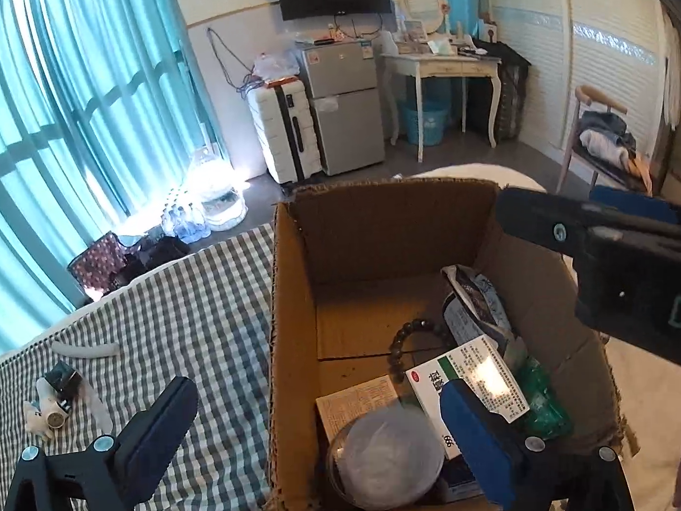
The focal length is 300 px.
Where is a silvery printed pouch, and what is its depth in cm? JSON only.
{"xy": [475, 302], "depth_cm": 24.9}
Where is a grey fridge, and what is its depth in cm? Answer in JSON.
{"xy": [344, 105], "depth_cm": 137.4}
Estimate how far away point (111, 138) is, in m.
1.405
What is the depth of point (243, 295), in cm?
39.7
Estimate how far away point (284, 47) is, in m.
1.335
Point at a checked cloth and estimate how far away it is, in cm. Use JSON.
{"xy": [193, 302], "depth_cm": 40.9}
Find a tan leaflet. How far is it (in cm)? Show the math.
Location: (355, 395)
Endpoints: (321, 421), (397, 393)
Span in the image = √((397 - 321)² + (421 - 393)²) = 81 px
Physical span ≈ 7.1 cm
Depth = focal length × physical span / span in the image = 300 × 7.1 / 81 = 26.3 cm
